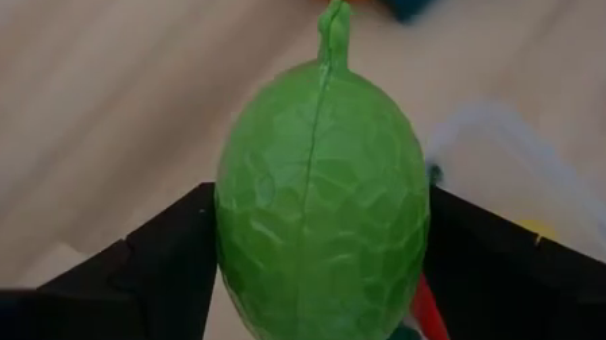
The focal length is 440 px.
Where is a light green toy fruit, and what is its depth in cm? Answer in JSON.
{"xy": [321, 224], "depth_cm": 7.9}
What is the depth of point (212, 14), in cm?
24.2
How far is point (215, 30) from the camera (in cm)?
24.3
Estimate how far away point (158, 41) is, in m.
0.237
